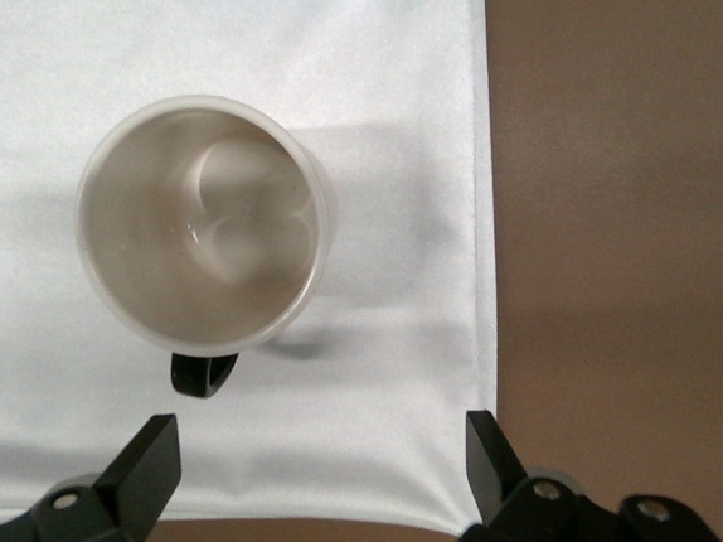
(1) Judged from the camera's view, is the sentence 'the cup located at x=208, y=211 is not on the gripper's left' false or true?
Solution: false
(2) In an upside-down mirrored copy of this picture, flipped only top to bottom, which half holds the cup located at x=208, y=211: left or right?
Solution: left
